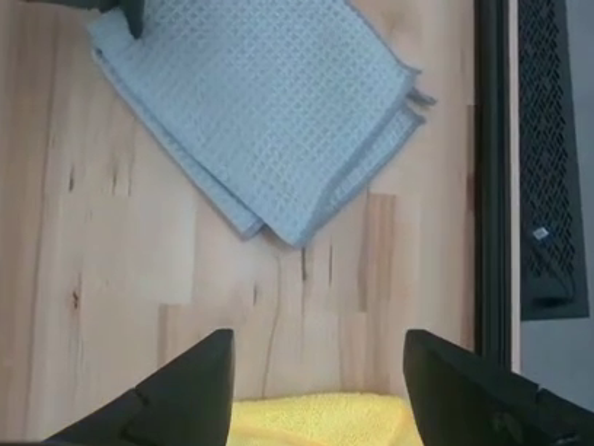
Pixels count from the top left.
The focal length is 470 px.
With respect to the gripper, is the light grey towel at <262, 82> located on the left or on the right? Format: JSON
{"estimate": "left"}
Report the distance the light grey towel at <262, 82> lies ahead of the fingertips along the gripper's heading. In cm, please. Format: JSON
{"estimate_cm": 27.5}
